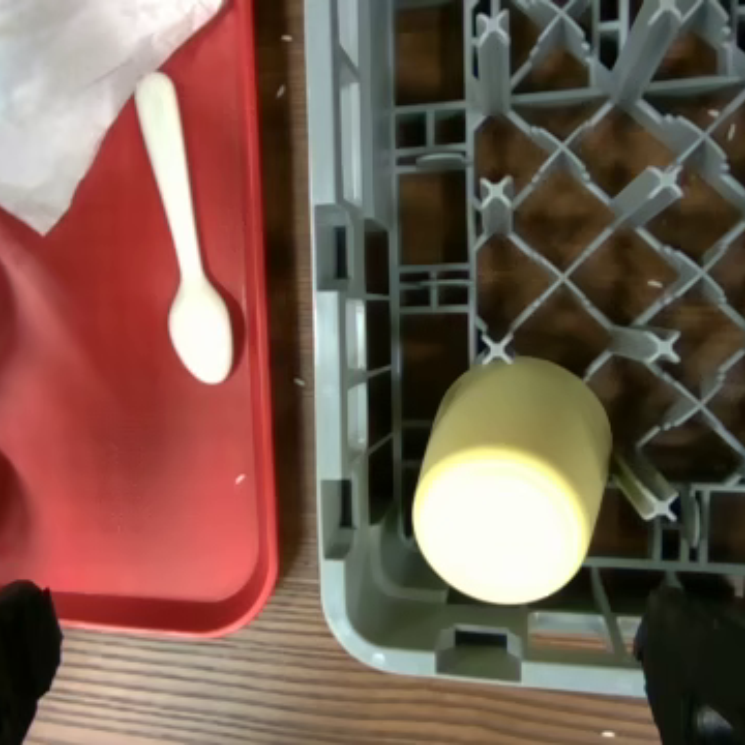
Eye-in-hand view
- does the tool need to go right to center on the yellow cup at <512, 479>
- Yes
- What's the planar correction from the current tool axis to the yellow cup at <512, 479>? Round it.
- Shift 5 centimetres to the right and 5 centimetres down.
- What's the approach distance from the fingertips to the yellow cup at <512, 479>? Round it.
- 11 centimetres from the fingertips.
